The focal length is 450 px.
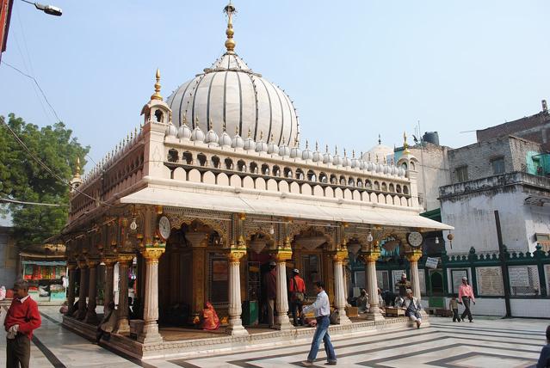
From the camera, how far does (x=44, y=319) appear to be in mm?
17172

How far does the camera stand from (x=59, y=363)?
823 cm

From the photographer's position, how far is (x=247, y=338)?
951 centimetres

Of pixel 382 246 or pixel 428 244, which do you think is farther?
pixel 428 244

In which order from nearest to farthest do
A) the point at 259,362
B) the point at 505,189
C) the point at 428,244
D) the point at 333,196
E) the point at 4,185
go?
the point at 259,362
the point at 333,196
the point at 505,189
the point at 428,244
the point at 4,185

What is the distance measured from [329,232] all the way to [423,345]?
348cm

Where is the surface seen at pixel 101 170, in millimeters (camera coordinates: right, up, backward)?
(-4902, 378, -12719)

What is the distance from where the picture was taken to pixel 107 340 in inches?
400

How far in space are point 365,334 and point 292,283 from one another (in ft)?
8.03

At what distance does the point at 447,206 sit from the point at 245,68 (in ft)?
40.2

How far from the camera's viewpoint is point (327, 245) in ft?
40.0

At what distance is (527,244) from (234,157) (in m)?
14.4

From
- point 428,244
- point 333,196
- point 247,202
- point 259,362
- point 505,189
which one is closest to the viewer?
point 259,362

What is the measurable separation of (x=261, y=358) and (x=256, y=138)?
266 inches

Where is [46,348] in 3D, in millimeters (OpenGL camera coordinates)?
(-5084, -3660, -9969)

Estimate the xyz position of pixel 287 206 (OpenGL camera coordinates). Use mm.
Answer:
(300, -529, -10414)

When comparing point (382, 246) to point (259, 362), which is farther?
point (382, 246)

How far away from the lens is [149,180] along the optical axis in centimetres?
896

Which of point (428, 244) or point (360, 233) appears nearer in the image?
point (360, 233)

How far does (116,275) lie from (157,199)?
22.2 m

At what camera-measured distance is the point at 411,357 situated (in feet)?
27.8

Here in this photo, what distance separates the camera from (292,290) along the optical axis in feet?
36.0

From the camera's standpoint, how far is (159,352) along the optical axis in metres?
8.41
